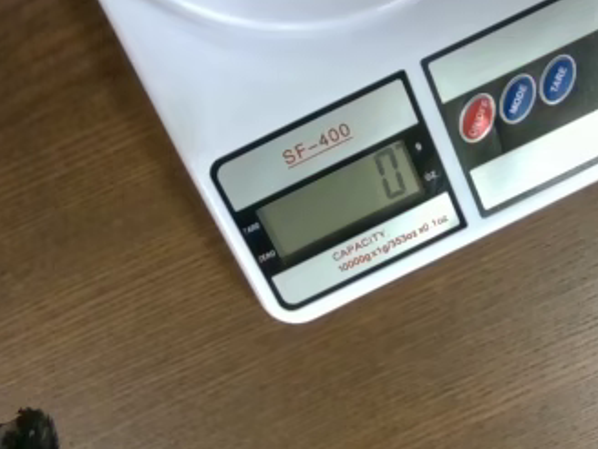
(1) One statement says the white scale seen at (402, 77) is right of the image centre; another says it is left. Which should be rejected, the second or the first?
Options: the second | the first
Solution: the second
(2) Suppose two grippers wait at opposite side edges of the image. Which one, right or left, has the shorter reach to the white scale seen at (402, 77)?
Options: left | right
Solution: right
